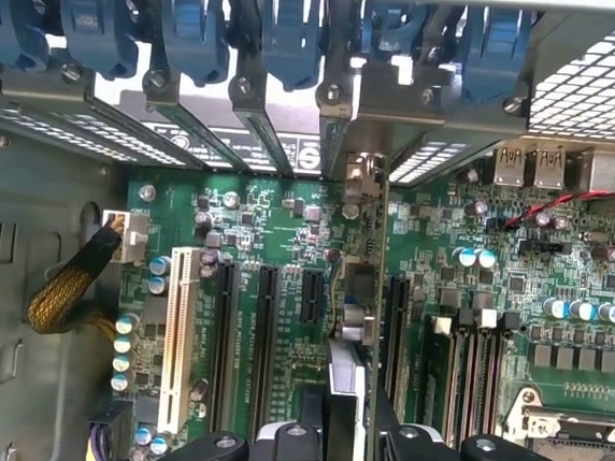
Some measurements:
[request] The CPU socket seen at x=580, y=426 is less than 8.5 cm from camera, true? Yes or no?
[reply] no
[request] What's the depth of point x=611, y=260 in this frame? (in cm)
[reply] ~19.5 cm
[request] how far away is point x=324, y=302 from the camera in this shot
(in cm)
[reply] ~20.5 cm
[request] Okay, point x=237, y=452 versus point x=565, y=301: which one's closer to the camera?
[reply] point x=237, y=452
[request] Please determine how far apart the CPU socket seen at x=580, y=426 and point x=324, y=302 are. (in cm)
[reply] ~13.6 cm
